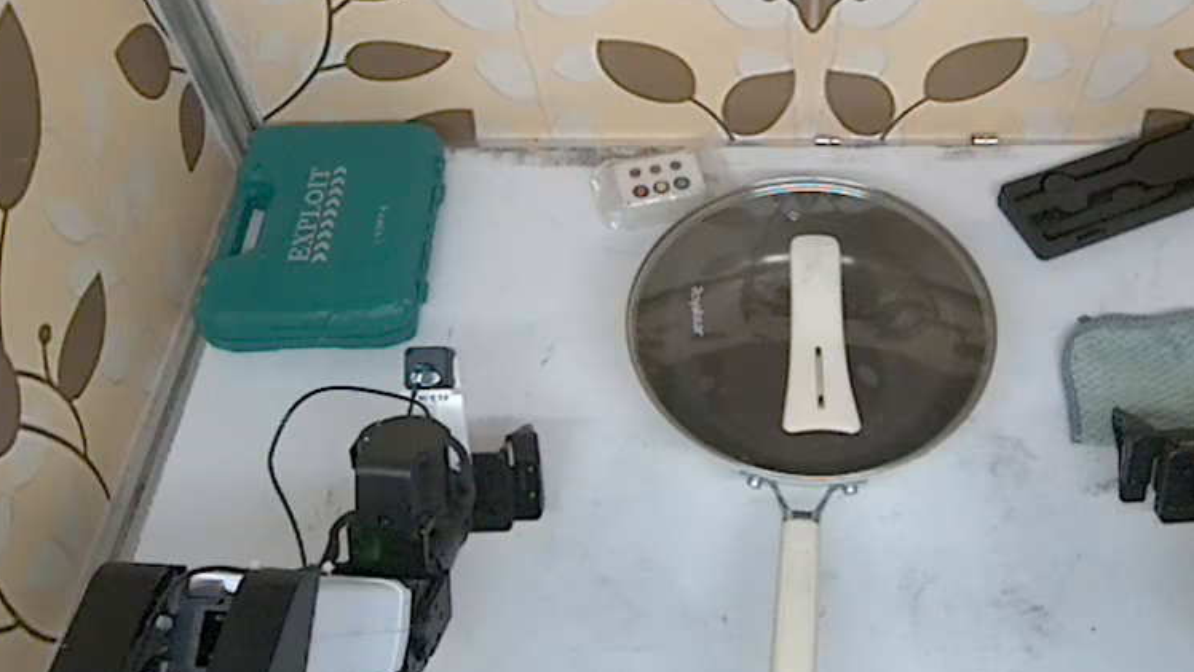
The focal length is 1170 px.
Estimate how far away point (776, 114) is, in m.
1.236
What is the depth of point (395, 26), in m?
1.144
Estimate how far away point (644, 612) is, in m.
0.914
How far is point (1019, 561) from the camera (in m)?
0.946
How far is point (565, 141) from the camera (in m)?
1.259
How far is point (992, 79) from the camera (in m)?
1.199
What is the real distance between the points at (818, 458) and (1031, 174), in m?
0.425
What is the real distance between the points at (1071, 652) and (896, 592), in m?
0.139
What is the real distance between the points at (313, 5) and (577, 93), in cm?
26.6
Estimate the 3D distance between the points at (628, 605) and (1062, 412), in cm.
41.0
